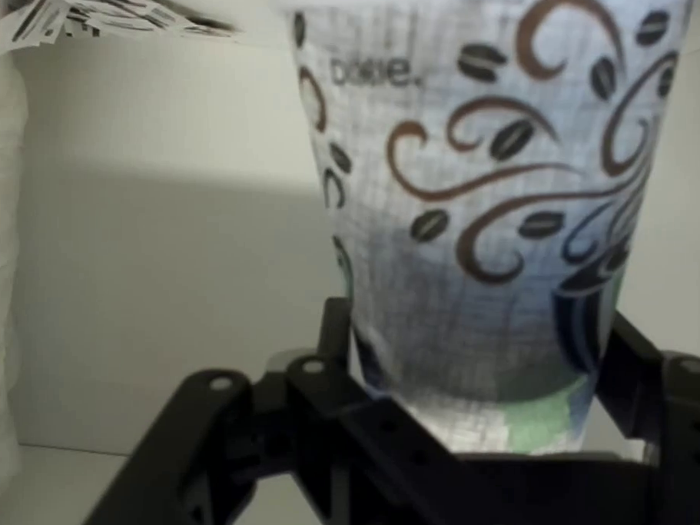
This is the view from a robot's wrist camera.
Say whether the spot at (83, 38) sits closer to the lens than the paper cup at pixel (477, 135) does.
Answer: nope
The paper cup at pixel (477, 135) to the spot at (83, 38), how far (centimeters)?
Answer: 31.3 centimeters
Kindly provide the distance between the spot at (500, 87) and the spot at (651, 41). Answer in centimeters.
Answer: 2.4 centimeters
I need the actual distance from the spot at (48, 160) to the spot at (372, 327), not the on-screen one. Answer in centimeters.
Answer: 30.1 centimeters
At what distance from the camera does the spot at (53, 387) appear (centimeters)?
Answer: 39.0 centimeters
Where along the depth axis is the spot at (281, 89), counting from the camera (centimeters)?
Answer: 33.4 centimeters
